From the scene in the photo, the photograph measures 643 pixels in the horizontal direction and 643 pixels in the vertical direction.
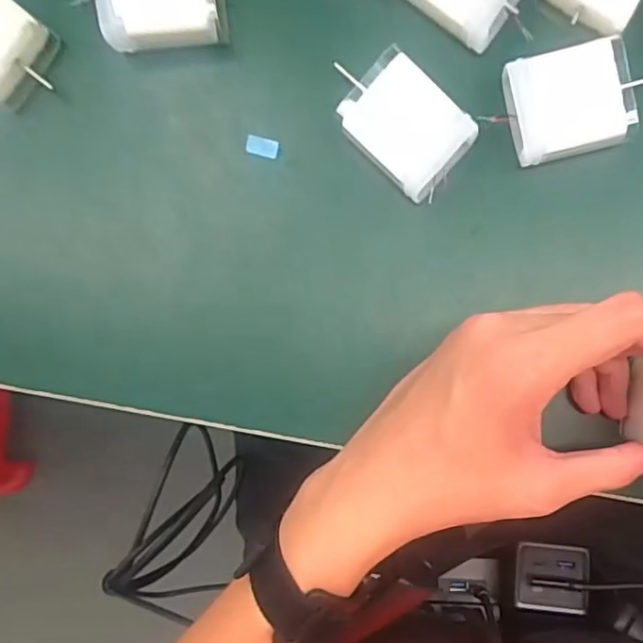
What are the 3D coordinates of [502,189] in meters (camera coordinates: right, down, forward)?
(0.086, -0.059, 0.283)

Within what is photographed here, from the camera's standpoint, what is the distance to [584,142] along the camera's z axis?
0.873ft

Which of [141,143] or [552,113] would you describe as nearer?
[552,113]

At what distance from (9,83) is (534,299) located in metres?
0.26

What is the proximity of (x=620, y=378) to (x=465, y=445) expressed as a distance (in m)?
0.09

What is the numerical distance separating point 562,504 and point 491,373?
7.2cm

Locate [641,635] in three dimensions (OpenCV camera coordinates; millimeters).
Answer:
(197, 192, 310)

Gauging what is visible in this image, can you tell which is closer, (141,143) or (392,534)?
(392,534)

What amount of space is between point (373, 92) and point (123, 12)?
111 millimetres

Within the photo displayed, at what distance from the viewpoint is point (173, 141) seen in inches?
12.49

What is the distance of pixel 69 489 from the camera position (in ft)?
3.88

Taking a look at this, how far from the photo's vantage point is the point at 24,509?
1147 millimetres

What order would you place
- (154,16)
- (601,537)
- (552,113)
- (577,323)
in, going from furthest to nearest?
(601,537) > (154,16) > (552,113) > (577,323)

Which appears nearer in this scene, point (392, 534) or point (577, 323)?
point (577, 323)

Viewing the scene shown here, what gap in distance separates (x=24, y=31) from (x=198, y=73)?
0.07 meters

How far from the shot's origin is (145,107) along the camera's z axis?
0.32 metres

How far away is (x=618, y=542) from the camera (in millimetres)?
379

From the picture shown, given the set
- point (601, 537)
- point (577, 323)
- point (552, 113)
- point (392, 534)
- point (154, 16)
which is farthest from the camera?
point (601, 537)

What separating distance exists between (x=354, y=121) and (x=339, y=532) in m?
0.18

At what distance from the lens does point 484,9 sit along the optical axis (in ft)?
0.91

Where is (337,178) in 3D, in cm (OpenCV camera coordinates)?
(1.1, -6.3, 30.0)

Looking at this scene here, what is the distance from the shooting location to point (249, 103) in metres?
0.31

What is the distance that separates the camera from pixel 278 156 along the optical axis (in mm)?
306
